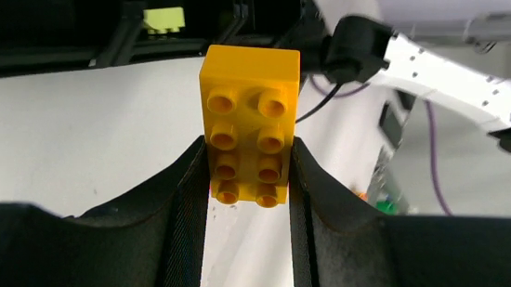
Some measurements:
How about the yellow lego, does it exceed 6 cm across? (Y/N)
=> N
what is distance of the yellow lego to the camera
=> roughly 11.1 cm
